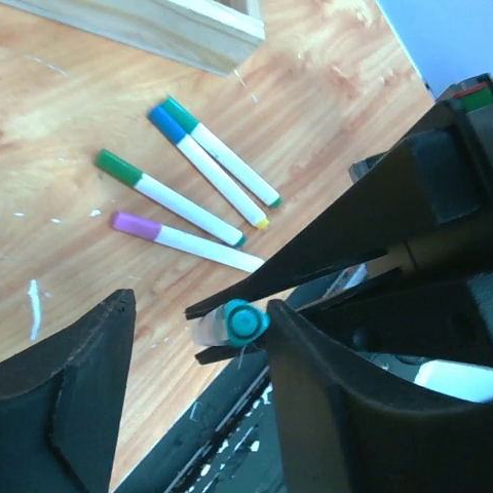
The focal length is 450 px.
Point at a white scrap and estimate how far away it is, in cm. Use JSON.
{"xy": [32, 290], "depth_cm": 25.2}
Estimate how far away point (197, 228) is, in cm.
32.2
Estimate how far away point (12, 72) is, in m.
0.275
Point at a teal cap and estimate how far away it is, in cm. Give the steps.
Position in the image: (247, 320)
Edge pixels: (225, 325), (268, 317)
Size in pixels = √((268 − 225)² + (325 − 317)²) = 44 px
Real size ≈ 1.2 cm
Depth = focal length × real size ÷ size in pixels = 450 × 1.2 ÷ 44 = 12.3 cm
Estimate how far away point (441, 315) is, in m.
0.103
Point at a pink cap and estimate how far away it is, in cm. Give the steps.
Position in the image: (128, 223)
Edge pixels: (113, 218), (159, 233)
Size in pixels = √((159 − 113)² + (233 − 218)²) = 48 px
Real size ≈ 3.2 cm
Depth = focal length × real size ÷ size in pixels = 450 × 3.2 ÷ 48 = 30.0 cm
